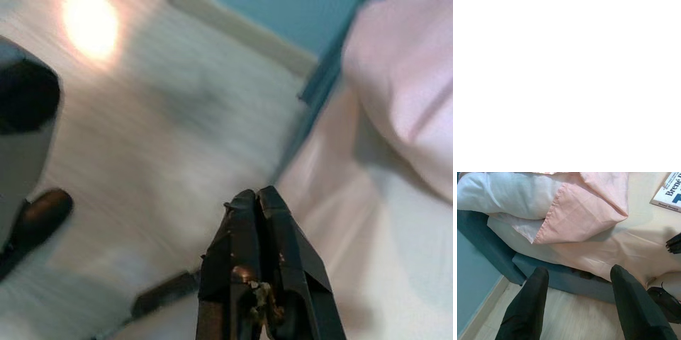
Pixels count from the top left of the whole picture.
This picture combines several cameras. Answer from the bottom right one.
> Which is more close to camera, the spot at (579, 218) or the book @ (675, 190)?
The spot at (579, 218) is closer to the camera.
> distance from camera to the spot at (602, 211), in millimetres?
I'd estimate 248 mm.
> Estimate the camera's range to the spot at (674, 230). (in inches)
About 10.5 in.
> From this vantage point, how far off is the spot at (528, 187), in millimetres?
276 mm or so.
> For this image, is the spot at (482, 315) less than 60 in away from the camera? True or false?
true
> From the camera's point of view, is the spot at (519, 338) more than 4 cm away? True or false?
true
